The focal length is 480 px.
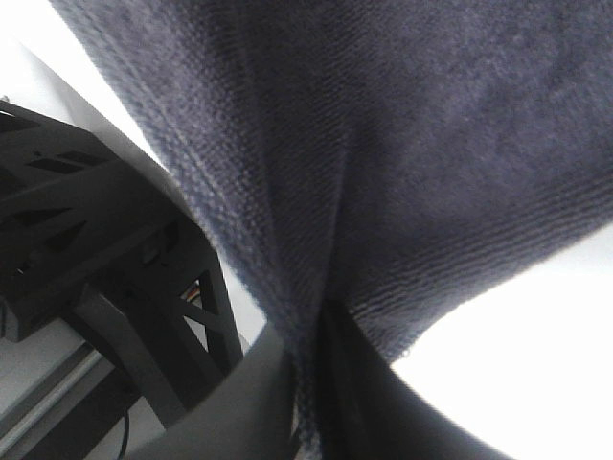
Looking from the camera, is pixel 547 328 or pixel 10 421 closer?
pixel 547 328

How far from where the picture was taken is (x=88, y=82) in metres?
0.220

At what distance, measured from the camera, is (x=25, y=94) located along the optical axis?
560 mm

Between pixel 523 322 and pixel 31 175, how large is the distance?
395 millimetres

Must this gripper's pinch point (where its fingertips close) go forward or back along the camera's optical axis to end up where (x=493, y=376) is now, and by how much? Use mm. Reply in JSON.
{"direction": "forward", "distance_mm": 72}

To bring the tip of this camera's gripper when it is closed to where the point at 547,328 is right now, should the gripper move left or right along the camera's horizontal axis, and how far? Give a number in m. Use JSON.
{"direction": "right", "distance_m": 0.083}

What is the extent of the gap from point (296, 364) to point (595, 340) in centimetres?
12.1

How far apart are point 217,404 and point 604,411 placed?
0.537 ft

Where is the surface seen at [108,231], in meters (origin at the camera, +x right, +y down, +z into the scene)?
(-0.178, 0.016, 0.432)

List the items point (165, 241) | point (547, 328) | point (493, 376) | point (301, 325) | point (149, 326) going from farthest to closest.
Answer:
point (165, 241), point (149, 326), point (493, 376), point (547, 328), point (301, 325)

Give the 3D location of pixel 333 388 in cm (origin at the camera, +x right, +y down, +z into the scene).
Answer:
(0.5, 3.0, 8.3)

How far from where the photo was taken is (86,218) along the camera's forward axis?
421 mm

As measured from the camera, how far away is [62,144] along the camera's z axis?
467 mm

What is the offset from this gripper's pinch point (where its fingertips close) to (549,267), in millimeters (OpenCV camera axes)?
(77, -14, 34)

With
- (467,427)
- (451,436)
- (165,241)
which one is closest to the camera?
(451,436)

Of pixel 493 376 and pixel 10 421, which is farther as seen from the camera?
pixel 10 421

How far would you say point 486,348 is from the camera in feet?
0.613

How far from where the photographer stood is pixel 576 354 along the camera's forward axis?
16.8 centimetres

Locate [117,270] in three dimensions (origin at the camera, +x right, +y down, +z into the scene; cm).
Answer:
(-16.5, 5.0, 42.0)

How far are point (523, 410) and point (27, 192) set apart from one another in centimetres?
38.2

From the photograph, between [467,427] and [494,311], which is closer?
[494,311]

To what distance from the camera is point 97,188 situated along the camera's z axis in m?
0.445

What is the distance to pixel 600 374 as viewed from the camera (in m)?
0.167

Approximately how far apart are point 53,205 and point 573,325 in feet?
1.263

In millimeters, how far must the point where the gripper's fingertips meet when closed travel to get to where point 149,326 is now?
323

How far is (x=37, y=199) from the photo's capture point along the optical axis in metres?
0.393

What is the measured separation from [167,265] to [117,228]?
6.0cm
